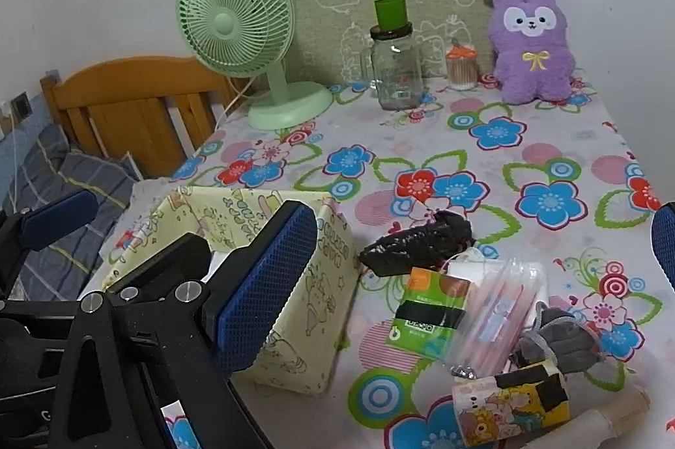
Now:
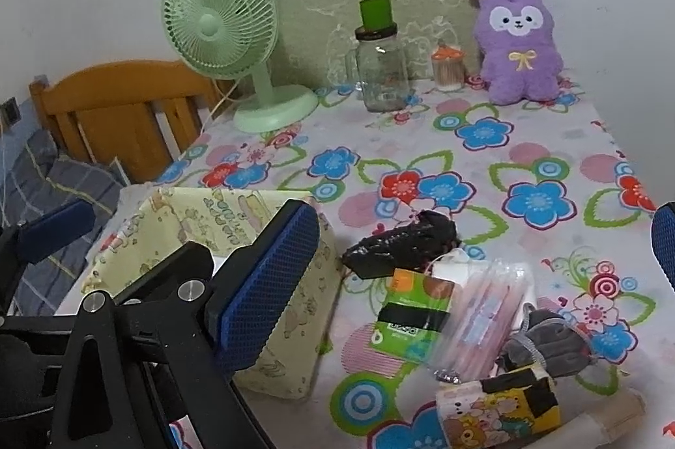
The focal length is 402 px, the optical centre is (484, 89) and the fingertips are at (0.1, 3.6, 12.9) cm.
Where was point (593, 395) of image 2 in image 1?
[601, 392]
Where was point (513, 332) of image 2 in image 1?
[525, 330]
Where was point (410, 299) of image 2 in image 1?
[426, 297]
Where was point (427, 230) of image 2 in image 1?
[443, 230]
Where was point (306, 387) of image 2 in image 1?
[325, 382]
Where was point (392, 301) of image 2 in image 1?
[409, 299]
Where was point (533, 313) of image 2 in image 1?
[545, 311]
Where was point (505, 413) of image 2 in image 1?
[518, 407]
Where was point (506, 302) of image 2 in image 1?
[520, 301]
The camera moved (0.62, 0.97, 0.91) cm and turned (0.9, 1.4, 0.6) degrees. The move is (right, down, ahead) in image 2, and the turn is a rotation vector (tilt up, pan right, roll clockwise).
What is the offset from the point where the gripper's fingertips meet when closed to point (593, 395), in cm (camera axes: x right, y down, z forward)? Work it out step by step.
In image 1: (601, 392)
Lens distortion: too large to triangulate
Estimated depth: about 22.0 cm
Right of the camera: about 7.9 cm
Down from the camera: about 22.1 cm
From the fingertips = (right, down, depth) - fingertips = (7.9, 22.1, 22.0) - (0.1, 3.6, 12.9) = (7.8, 18.5, 9.1) cm
If I closed now, would that point be between the fingertips? no
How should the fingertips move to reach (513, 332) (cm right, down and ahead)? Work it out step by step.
In image 1: (525, 330)
Lens distortion: too large to triangulate
Estimated depth: about 25.6 cm
Right of the camera: about 2.1 cm
Down from the camera: about 17.9 cm
From the fingertips = (right, down, depth) - fingertips = (2.1, 17.9, 25.6) - (0.1, 3.6, 12.9) = (2.0, 14.3, 12.7) cm
If I closed now, would that point be between the fingertips? no
